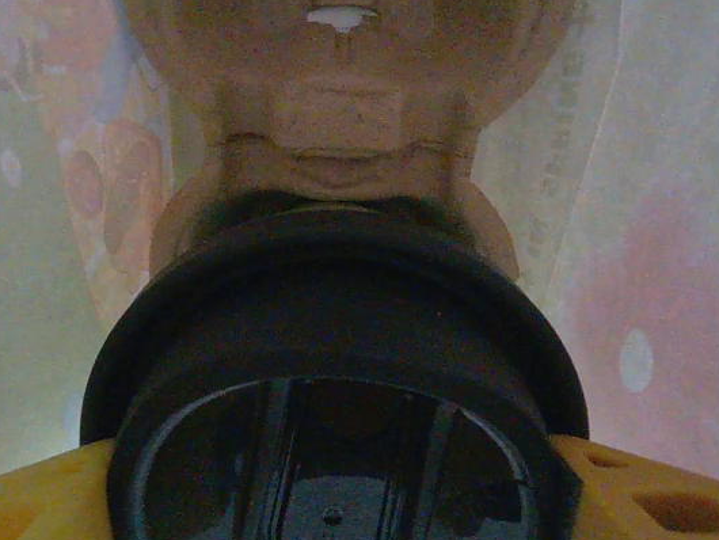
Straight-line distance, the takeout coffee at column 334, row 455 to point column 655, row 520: 0.04 metres.
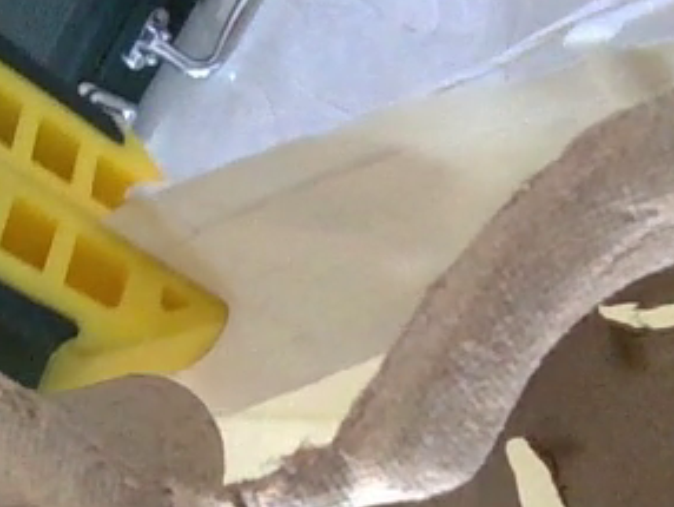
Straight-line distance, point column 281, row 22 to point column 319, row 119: 0.06 metres.
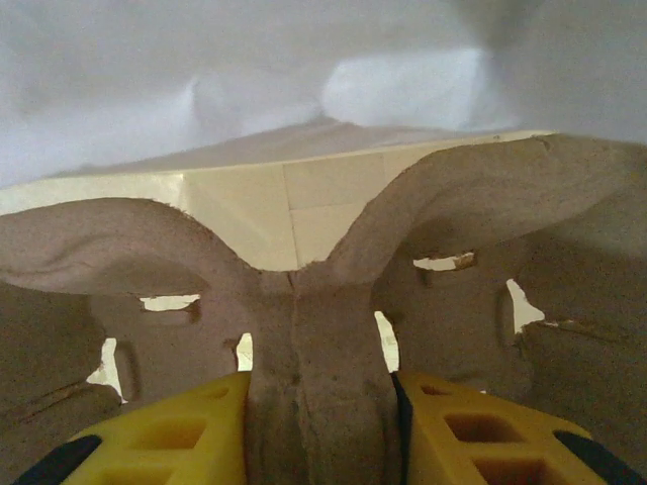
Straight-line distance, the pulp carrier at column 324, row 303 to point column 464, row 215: 0.05 metres.
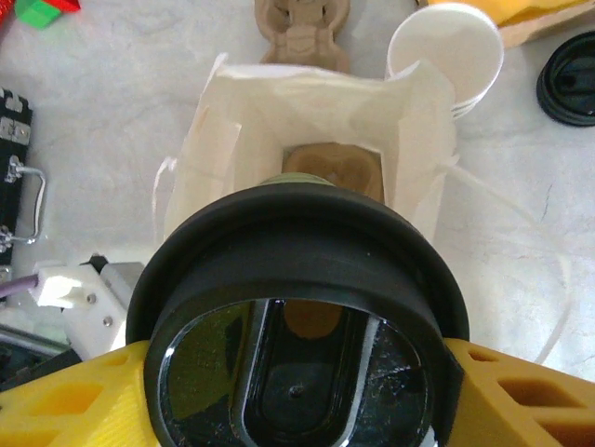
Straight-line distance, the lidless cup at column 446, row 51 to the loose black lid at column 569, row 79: 0.19 metres.
